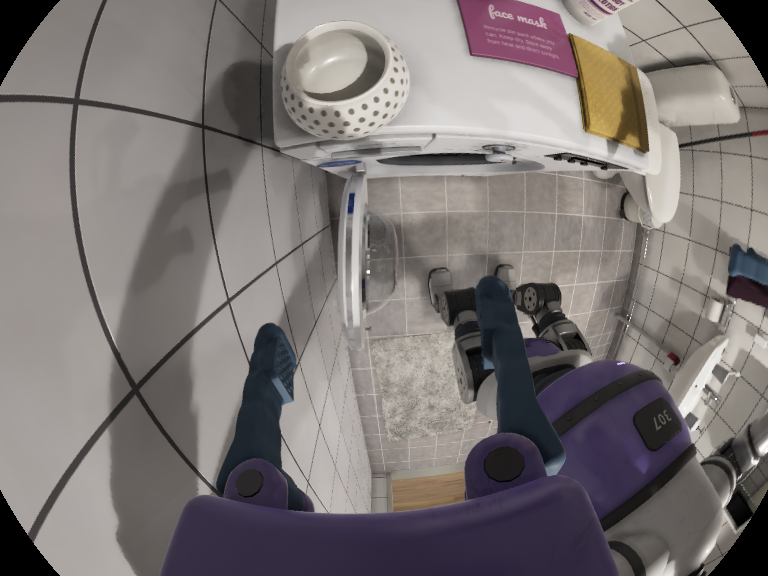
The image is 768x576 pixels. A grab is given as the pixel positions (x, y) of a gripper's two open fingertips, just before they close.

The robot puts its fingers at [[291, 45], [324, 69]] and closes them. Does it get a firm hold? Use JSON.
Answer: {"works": true}

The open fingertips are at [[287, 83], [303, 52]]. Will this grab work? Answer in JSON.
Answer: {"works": false, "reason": "too_narrow"}

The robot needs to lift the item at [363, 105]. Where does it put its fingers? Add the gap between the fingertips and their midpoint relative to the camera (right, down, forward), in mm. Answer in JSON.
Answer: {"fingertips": [[370, 72], [415, 58]], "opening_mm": 46, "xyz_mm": [8, -207, 181]}

